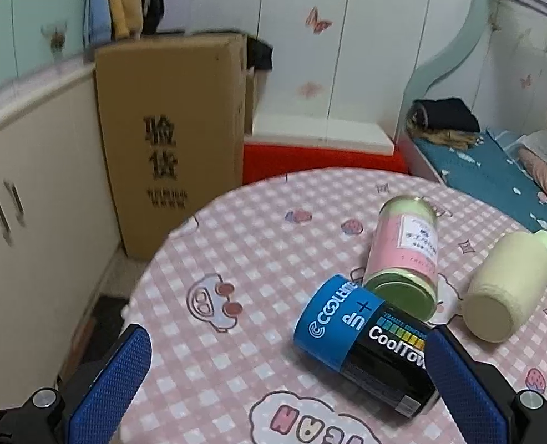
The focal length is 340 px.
How far off is the point at (386, 152) from whoever took this picture, in centimetres? Write numbers in words. one hundred forty-four centimetres
How far off is the point at (292, 20) from whoever took this picture, in centimetres? Write numbers in words. one hundred forty centimetres
How far off is the point at (424, 272) from whoever took this picture, in centimetres? Write numbers in words. twenty-five centimetres
How far off is the point at (259, 81) from whoever took this picture, in centimetres? Write numbers in words. one hundred fifty-nine centimetres
How far off is the point at (42, 294) from whoever took this picture, in centimetres? Write numbers in words. seventy-six centimetres
How far off is the point at (132, 328) from whoever took this picture, in centimetres? Write numbers in words. ten centimetres
How far is it from the point at (424, 272) over to the point at (132, 328), in centimetres? Write numbers in words. twenty-two centimetres
